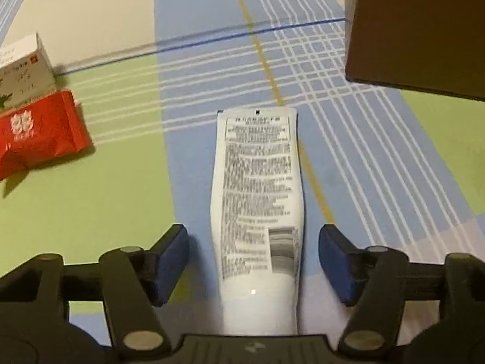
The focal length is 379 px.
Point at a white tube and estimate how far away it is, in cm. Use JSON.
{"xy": [256, 203], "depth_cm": 16.6}
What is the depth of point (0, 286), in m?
0.070
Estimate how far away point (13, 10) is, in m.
0.309
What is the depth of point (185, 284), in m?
0.157
